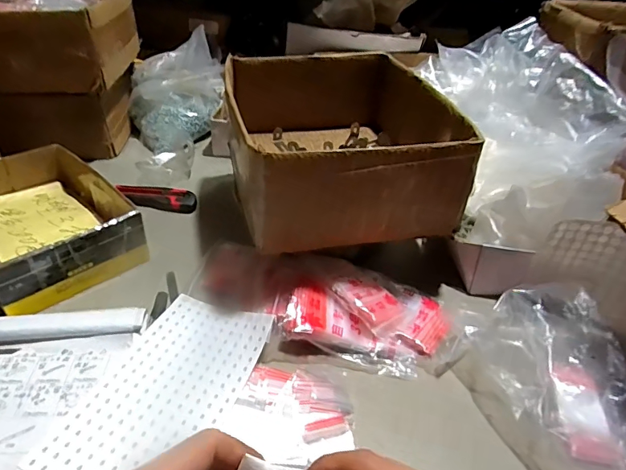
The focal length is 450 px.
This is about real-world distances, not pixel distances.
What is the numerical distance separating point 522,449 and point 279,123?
53.4 centimetres

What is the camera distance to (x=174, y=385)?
0.424m

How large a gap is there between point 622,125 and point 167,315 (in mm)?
537

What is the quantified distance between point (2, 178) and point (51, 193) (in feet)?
0.207

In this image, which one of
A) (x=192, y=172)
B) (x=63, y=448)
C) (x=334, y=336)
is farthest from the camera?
(x=192, y=172)

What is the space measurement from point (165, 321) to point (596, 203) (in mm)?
476

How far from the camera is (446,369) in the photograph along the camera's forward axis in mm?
471

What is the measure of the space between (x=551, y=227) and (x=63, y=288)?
0.538 m

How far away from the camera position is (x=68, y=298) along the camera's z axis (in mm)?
511

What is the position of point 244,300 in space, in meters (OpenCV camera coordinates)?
(-0.077, 0.073, 0.504)

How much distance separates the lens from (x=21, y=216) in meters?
0.599

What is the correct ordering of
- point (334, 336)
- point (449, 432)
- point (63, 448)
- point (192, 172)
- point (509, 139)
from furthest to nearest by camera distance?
point (192, 172)
point (509, 139)
point (334, 336)
point (449, 432)
point (63, 448)

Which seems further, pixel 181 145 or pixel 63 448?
pixel 181 145

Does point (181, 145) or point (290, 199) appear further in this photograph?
point (181, 145)

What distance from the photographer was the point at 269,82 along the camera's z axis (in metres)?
0.676

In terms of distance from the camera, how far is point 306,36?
0.906 m

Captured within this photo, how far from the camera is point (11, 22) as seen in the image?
64.7 centimetres

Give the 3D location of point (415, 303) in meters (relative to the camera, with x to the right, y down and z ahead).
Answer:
(0.117, 0.079, 0.527)

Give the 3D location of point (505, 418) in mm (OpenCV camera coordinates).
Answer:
(178, 169, 430)

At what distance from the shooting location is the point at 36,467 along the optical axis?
1.134 feet

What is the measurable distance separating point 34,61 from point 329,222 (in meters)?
0.591

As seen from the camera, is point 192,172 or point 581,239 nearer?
point 581,239

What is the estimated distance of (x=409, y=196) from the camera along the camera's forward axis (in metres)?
0.485
